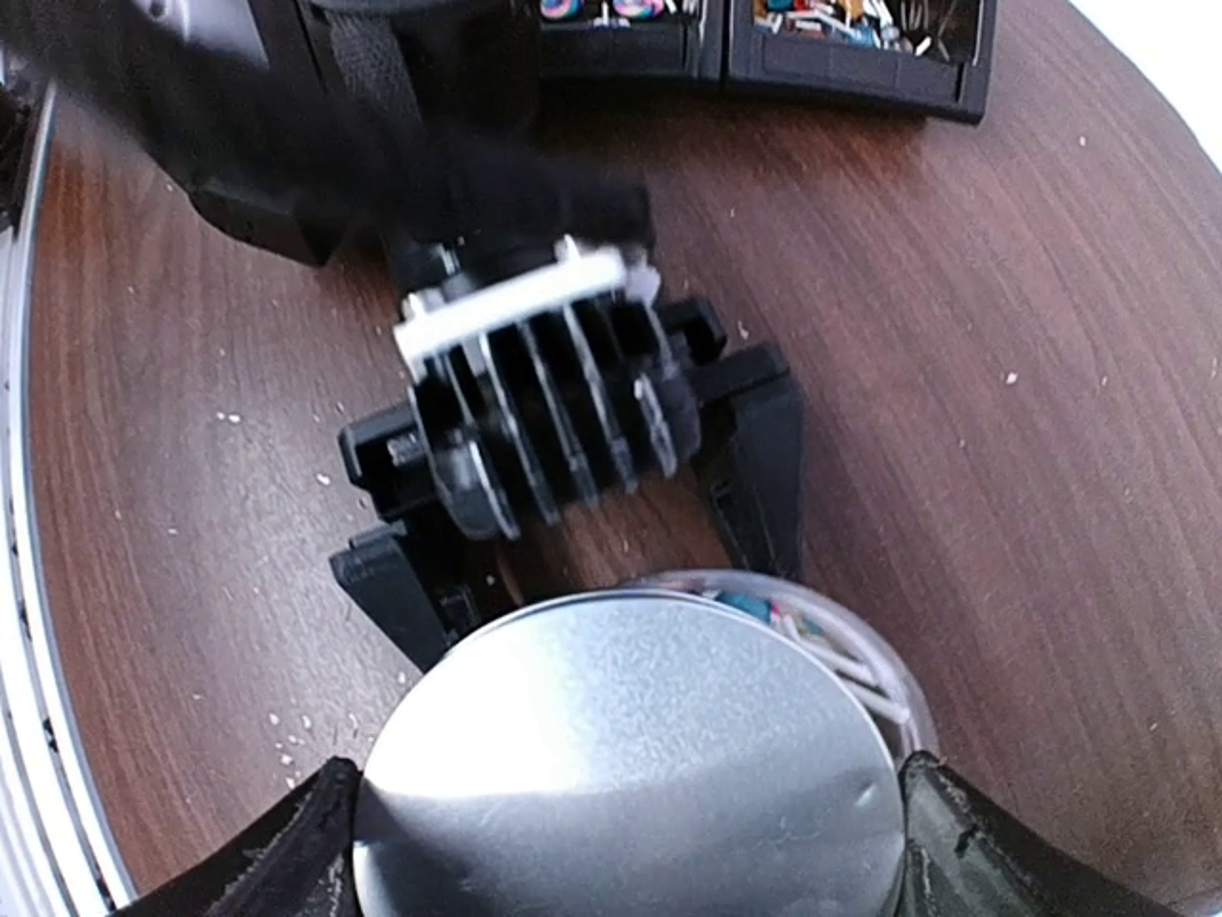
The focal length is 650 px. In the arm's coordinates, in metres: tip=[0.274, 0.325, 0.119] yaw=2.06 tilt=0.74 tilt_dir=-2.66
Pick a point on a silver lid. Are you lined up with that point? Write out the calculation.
Silver lid: pixel (617, 753)
Where the gripper would land if it went straight down: (630, 801)
Offset right in the image ≈ -0.002 m
Offset up in the image ≈ 0.010 m
Image right, in the arm's axes = (cos(yaw), sin(yaw)) = (cos(2.06), sin(2.06)) = (-0.470, 0.883)
Image up, in the arm's axes = (-sin(yaw), cos(yaw)) = (-0.883, -0.470)
Move = offset right × image right + offset up × image up = -0.002 × (-0.470, 0.883) + 0.010 × (-0.883, -0.470) = (-0.008, -0.006) m
Goal = tip + move = (0.274, 0.325) + (-0.008, -0.006) = (0.266, 0.319) m
Length of the move = √((-0.008)² + (-0.006)²) = 0.010 m
Lined up (within 0.02 m)? 0.010 < 0.02, so yes
